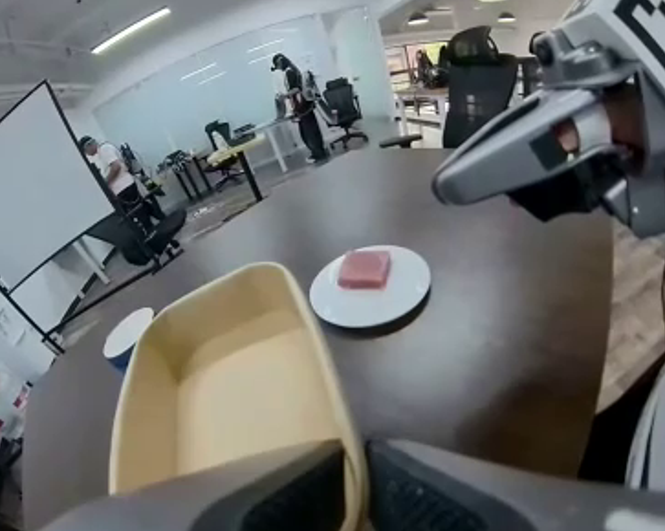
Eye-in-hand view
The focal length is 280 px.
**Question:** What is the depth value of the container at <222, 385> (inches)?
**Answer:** About 6.4 inches.

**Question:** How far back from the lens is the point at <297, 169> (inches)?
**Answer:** I'd estimate 170.9 inches.

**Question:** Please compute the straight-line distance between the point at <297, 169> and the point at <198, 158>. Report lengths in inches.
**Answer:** I'd say 80.4 inches.

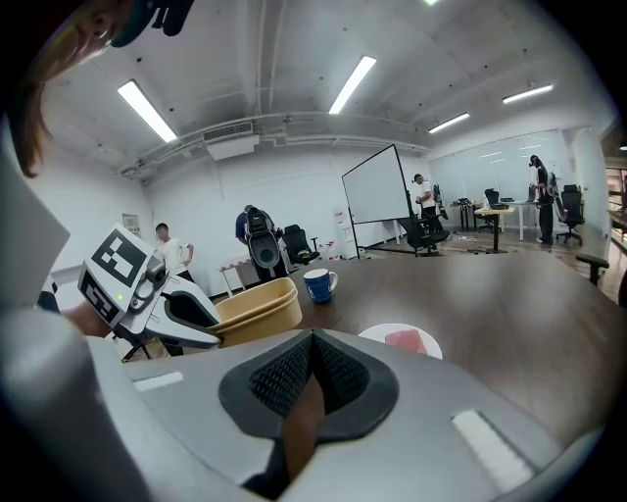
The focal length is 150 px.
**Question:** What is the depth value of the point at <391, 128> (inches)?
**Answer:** About 138.4 inches.

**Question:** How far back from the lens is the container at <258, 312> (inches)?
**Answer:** I'd estimate 7.6 inches.

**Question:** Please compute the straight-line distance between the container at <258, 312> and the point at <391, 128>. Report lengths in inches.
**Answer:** I'd say 225.4 inches.

